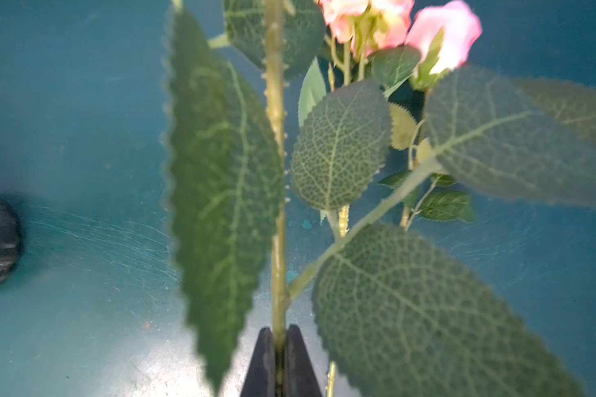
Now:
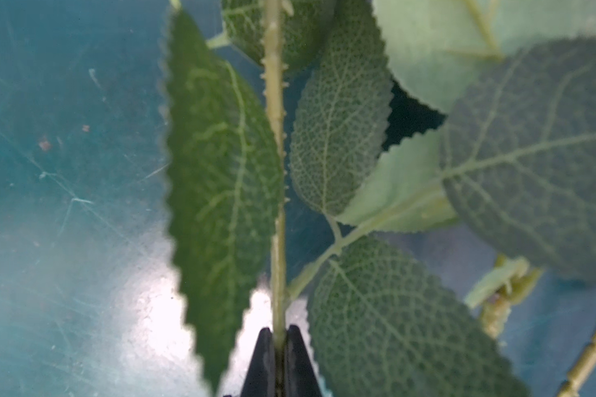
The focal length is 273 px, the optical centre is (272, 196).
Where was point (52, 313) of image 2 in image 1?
[166, 247]
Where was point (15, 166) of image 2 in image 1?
[164, 183]
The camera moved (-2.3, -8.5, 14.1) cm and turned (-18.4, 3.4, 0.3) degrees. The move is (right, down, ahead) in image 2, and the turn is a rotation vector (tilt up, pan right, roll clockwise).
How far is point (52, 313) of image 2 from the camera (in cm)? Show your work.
In image 1: (166, 247)
Lens distortion: small, but non-square pixels can throw off triangulation
Depth ≈ 11.6 cm
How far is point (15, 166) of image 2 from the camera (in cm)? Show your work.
In image 1: (164, 183)
Lens distortion: small
With the camera's turn undone = (164, 183) rotated by (18.4, -3.4, -0.3) degrees = (136, 90)
Disparity in x = 136 − 15 = 121 px
Pixels from centre = 136 − 272 = -136 px
Depth = (focal length × move right − pixels from centre × move ahead) ÷ disparity = (273 × (-2.3) − (-136) × 14.1) ÷ 121 = (-627.9 − (-1917.6)) ÷ 121 = 1289.7 ÷ 121 = 10.7 cm
